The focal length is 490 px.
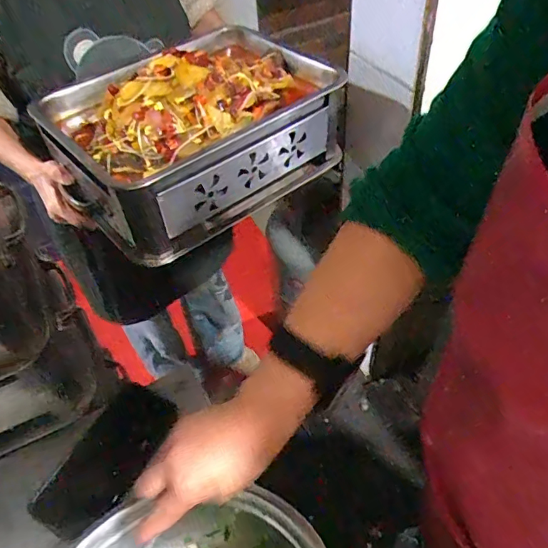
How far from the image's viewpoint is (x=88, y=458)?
54.5 centimetres

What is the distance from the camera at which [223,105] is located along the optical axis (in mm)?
674

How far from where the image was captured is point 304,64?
30.42 inches

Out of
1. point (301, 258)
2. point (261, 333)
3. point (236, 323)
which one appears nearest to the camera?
point (301, 258)

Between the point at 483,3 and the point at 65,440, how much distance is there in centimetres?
77.8

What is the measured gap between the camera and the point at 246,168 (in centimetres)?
67.0

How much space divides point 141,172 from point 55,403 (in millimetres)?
297

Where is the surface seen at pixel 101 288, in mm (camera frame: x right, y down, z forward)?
(-357, 30, 1021)

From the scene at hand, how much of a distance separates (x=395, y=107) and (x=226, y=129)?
1.047ft

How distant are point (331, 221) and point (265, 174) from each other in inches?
25.85

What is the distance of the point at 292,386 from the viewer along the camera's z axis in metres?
0.389

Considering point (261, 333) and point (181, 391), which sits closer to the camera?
point (181, 391)

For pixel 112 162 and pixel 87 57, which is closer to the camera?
pixel 112 162

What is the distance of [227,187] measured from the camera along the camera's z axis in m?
0.669

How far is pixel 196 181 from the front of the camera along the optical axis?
61.9cm

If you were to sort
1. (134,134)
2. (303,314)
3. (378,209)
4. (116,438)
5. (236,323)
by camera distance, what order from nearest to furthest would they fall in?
(378,209) → (303,314) → (116,438) → (134,134) → (236,323)

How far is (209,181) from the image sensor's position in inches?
24.98

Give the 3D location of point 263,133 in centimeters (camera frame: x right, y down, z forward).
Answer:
(-1.4, -18.8, 66.1)

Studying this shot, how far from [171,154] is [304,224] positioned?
71.4 centimetres

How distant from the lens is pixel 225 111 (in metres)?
0.670

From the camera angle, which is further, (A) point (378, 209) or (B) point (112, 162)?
(B) point (112, 162)

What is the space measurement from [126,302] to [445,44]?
31.09 inches

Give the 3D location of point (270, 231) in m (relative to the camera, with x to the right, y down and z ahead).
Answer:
(-0.009, -0.113, 1.317)
